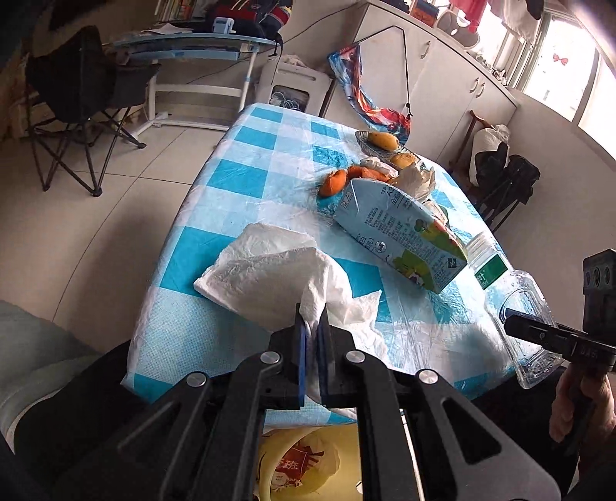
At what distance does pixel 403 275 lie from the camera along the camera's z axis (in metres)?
0.21

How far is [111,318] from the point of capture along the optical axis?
0.44 metres

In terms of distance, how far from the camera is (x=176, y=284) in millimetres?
133

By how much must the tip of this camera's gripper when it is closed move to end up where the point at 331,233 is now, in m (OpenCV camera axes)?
(0.023, -0.050, 0.082)

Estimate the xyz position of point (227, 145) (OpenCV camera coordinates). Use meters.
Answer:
(-0.098, -0.131, 0.263)

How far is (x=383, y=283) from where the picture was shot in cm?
19.1

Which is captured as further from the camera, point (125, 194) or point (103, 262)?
point (125, 194)

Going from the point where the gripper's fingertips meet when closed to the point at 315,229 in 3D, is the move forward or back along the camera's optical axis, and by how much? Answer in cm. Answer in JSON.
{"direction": "forward", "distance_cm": 7.9}

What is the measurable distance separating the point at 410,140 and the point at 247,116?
121.9 centimetres

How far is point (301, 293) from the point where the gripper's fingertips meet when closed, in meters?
0.02

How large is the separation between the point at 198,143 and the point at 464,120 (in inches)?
61.53

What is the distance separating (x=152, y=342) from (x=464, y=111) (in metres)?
1.66

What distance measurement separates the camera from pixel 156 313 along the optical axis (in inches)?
4.58

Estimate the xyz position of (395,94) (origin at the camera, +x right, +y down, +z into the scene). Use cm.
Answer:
(48.3, -83.6, 101.0)

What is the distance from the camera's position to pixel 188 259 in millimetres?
149

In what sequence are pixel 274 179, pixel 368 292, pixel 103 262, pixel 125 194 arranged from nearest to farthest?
pixel 368 292
pixel 274 179
pixel 103 262
pixel 125 194

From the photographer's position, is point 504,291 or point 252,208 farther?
point 504,291

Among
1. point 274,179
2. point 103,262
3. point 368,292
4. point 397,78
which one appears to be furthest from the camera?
point 397,78

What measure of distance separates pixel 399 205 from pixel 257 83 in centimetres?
122.8

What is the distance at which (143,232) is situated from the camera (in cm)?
63.5

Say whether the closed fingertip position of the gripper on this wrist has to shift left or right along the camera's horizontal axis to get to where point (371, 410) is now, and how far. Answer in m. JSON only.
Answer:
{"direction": "right", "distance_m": 0.017}

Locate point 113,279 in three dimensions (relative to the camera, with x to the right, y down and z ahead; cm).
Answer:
(-54.3, 8.1, 50.4)

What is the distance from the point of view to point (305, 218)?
0.711 ft

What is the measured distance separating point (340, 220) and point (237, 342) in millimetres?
145

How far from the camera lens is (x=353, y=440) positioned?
0.32 m

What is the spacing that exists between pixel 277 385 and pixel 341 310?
0.06 meters

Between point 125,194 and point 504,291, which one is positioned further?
point 125,194
